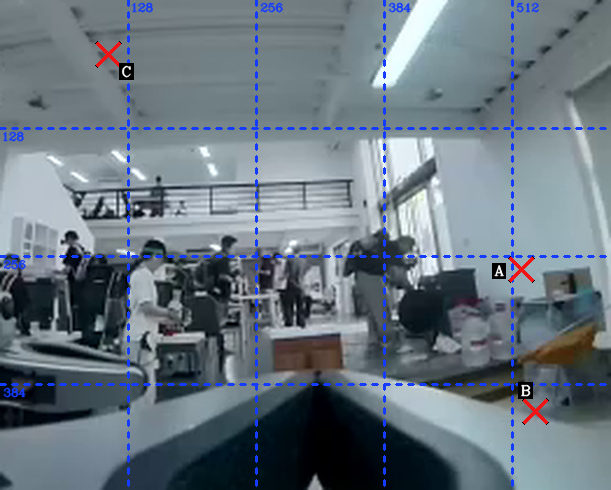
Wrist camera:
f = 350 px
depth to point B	246 cm.
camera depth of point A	374 cm.
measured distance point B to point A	180 cm.
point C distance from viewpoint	233 cm.
